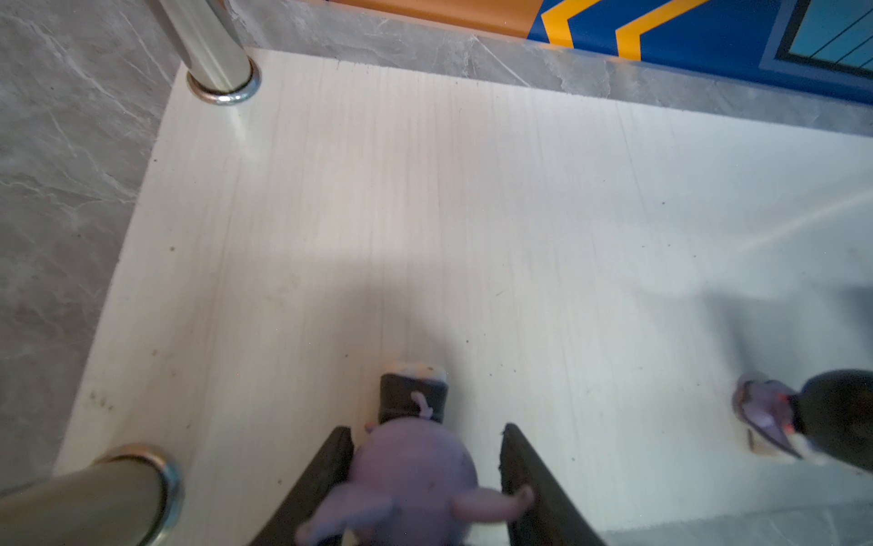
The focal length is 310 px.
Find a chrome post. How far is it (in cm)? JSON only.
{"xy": [195, 21], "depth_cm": 11.5}
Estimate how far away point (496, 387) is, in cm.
12.1
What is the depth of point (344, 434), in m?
0.087
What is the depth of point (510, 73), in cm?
27.4
